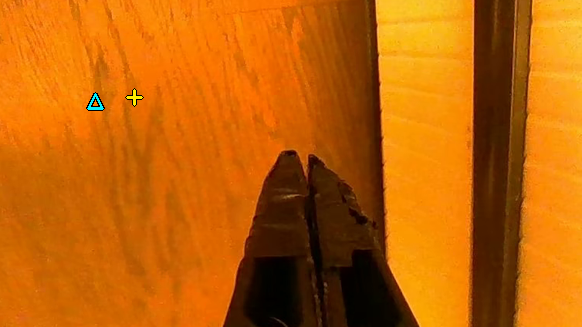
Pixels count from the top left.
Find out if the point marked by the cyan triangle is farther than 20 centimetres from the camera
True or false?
True.
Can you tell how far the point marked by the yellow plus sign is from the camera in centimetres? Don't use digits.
Forty-eight centimetres.
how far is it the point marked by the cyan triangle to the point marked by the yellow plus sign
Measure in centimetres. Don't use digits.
Four centimetres.
